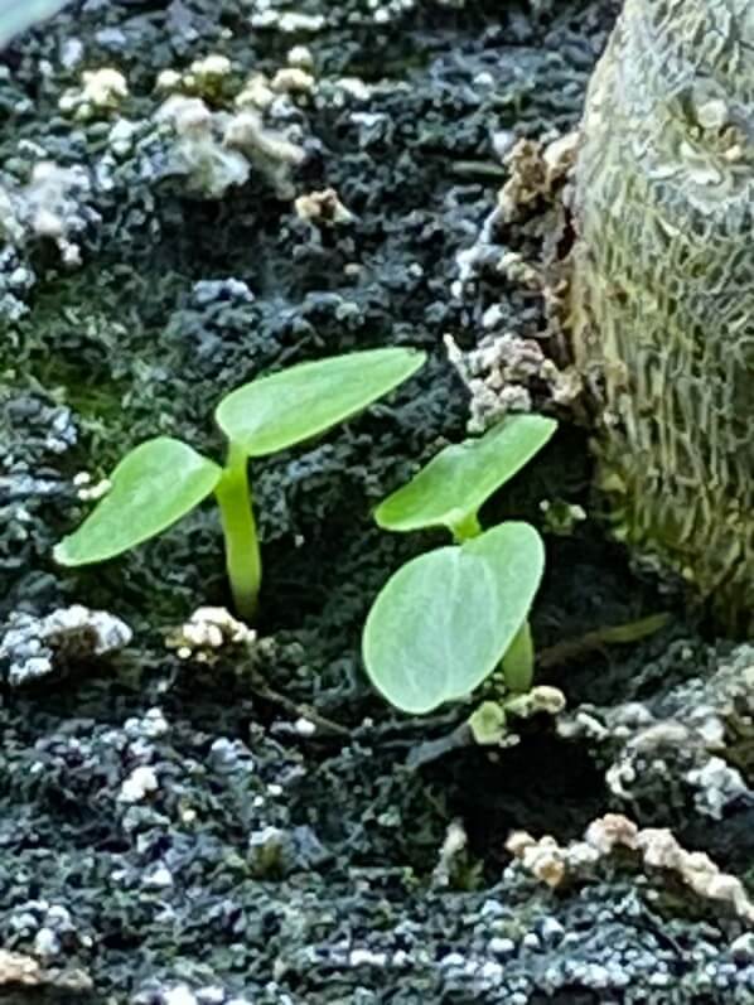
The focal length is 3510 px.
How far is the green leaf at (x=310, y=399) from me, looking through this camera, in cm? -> 16.0
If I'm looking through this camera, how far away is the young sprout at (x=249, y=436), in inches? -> 6.3
